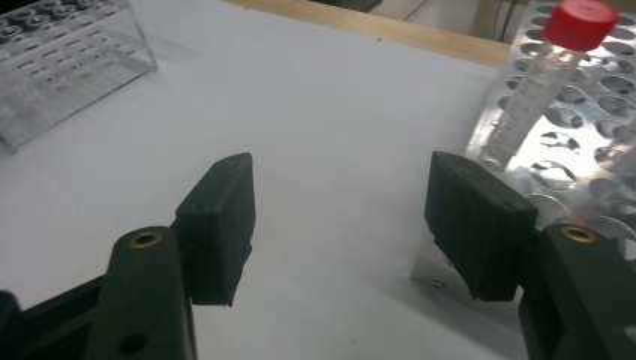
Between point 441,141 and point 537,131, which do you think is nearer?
point 537,131

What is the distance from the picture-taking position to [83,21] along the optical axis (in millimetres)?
283

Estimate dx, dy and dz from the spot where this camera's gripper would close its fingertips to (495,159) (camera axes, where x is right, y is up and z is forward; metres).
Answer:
(0.076, 0.016, 0.043)

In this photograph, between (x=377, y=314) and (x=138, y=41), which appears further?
(x=138, y=41)

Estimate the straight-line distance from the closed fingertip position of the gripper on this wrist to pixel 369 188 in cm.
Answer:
12.9

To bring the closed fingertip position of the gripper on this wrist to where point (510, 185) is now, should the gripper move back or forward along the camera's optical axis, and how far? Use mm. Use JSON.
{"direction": "forward", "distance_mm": 32}

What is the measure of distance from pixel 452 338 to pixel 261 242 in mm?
123

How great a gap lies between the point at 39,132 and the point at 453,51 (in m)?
0.440

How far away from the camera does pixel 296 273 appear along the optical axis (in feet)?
0.649

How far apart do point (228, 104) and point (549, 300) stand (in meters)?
0.294

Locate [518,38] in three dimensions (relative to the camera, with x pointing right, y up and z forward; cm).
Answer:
(14.4, 10.1, 23.2)

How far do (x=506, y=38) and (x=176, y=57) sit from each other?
1416 millimetres

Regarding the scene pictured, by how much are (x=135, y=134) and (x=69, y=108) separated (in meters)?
0.076

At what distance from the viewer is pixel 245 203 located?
0.091 m

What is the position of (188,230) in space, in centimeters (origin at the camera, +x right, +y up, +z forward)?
(-2.9, -1.1, 7.3)

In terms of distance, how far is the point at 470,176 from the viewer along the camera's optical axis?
3.39 inches

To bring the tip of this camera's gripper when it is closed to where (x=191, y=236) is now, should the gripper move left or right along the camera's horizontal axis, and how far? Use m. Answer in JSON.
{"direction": "left", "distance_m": 0.037}

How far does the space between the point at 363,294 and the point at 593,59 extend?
8.33 inches

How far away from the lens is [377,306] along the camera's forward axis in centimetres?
18.3

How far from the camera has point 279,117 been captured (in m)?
0.295

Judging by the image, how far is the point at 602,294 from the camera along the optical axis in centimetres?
5.4

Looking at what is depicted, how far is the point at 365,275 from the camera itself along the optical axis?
196mm

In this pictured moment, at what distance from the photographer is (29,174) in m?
0.259

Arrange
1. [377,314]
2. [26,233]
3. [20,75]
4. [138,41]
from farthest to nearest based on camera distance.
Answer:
[138,41] → [20,75] → [26,233] → [377,314]

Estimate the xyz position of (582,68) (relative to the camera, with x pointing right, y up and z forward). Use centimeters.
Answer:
(16.8, 7.1, 20.5)

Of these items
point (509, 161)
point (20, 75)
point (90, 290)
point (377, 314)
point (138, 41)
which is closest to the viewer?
point (90, 290)
